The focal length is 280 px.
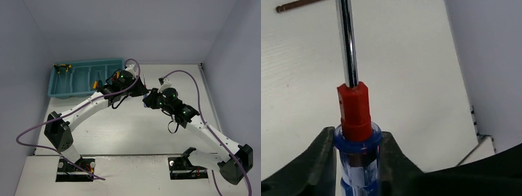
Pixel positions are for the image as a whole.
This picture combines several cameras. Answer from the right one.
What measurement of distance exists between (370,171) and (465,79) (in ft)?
1.95

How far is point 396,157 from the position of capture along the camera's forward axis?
0.334ft

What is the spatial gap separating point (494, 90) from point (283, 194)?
2.138ft

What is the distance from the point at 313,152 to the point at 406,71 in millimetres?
414

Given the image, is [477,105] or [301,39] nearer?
[301,39]

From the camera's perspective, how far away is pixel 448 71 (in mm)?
600

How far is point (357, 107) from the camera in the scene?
4.74 inches

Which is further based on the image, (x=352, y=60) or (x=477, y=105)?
(x=477, y=105)

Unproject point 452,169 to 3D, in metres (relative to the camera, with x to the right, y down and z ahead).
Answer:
(0.037, 0.044, 0.171)

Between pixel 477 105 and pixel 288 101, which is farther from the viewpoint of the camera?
pixel 477 105

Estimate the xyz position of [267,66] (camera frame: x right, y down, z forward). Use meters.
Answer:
(-0.155, -0.040, 0.335)

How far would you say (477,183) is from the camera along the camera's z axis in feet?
0.11

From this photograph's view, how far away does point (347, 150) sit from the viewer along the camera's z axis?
0.416ft

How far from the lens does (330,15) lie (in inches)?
15.81

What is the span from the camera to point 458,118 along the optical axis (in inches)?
24.41

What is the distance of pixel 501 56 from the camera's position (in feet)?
2.03
